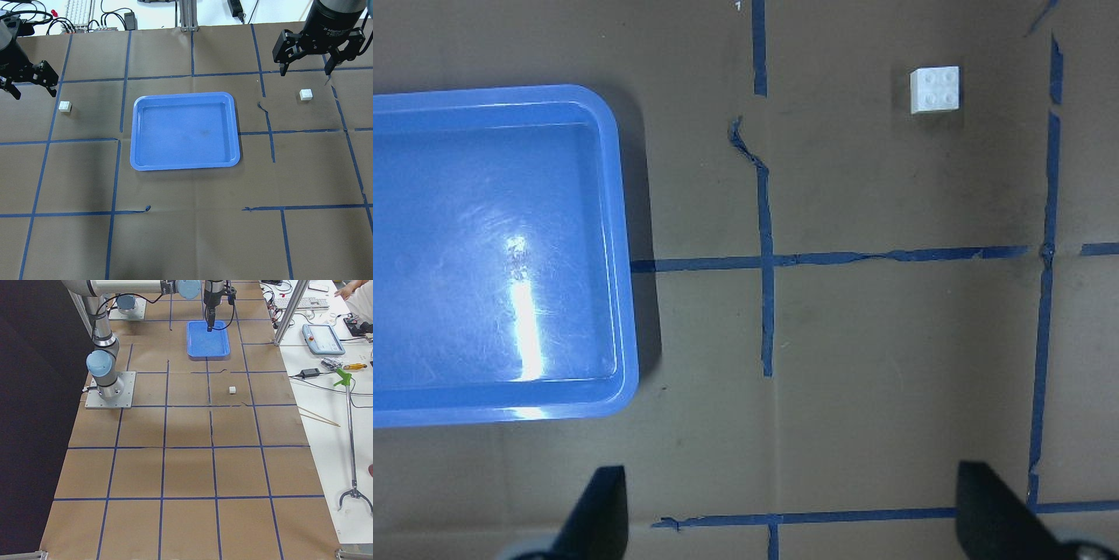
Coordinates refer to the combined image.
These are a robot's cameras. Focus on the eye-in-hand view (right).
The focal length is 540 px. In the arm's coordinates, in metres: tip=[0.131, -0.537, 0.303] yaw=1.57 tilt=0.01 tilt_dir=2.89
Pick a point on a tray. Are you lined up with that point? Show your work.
Tray: pixel (491, 257)
Going straight down, the gripper lands at: (763, 310)
Error right in the picture ≈ -0.229 m
Error up in the picture ≈ 0.051 m
Picture right, in the arm's axes = (cos(yaw), sin(yaw)) = (cos(1.57), sin(1.57)) = (0.001, 1.000)
Picture up, in the arm's axes = (-sin(yaw), cos(yaw)) = (-1.000, 0.001)
Move = error right × picture right + error up × picture up = -0.229 × (0.001, 1.000) + 0.051 × (-1.000, 0.001) = (-0.051, -0.229) m
New position = tip + move = (0.131, -0.537) + (-0.051, -0.229) = (0.080, -0.766) m
Length of the move = √((-0.051)² + (-0.229)²) = 0.235 m
Lined up (within 0.02 m)? 0.235 ≥ 0.02, so no
